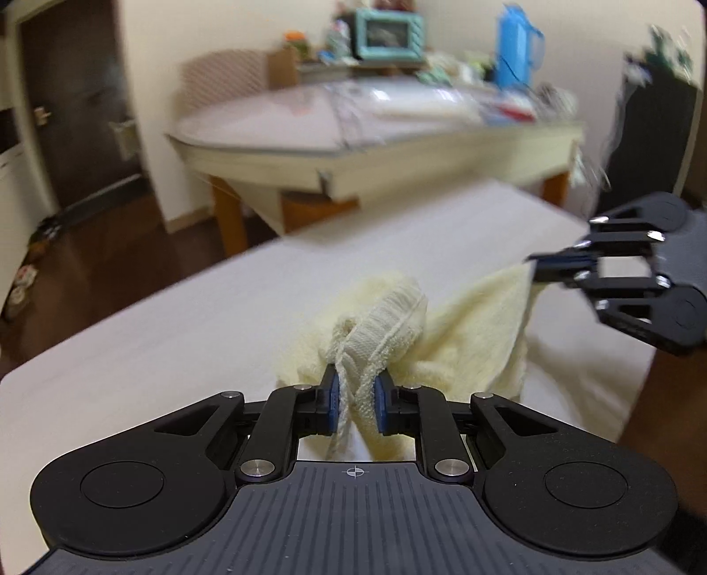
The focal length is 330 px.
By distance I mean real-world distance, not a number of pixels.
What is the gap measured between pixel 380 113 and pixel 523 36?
2.595 ft

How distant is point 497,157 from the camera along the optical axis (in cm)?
56.5

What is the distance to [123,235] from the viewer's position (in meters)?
1.75

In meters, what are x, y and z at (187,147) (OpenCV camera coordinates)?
(-0.281, -0.241, 0.463)

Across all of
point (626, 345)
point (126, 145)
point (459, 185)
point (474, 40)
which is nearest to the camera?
point (626, 345)

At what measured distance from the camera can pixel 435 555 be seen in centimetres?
4.2

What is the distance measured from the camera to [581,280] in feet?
0.64

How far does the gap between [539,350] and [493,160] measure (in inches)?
17.70

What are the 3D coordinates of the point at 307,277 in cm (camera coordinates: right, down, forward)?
(-4.9, -1.6, 33.6)

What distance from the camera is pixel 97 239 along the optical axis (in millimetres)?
1741

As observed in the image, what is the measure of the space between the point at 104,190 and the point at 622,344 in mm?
3447

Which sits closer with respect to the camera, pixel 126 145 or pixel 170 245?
pixel 170 245

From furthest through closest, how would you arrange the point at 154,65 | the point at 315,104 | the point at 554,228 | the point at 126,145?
1. the point at 126,145
2. the point at 154,65
3. the point at 315,104
4. the point at 554,228

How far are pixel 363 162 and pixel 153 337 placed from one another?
308 millimetres

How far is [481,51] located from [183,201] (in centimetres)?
181.7

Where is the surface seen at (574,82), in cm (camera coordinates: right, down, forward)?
(85.0, -81.7, 87.5)

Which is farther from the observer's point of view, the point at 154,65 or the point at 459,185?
the point at 154,65

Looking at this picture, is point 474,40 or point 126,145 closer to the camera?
point 474,40

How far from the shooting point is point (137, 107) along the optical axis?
47.19 inches

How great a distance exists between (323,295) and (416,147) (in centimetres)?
25.8

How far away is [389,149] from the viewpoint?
0.39 m

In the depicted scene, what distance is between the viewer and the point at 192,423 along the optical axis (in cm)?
7.9

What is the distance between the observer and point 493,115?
566mm
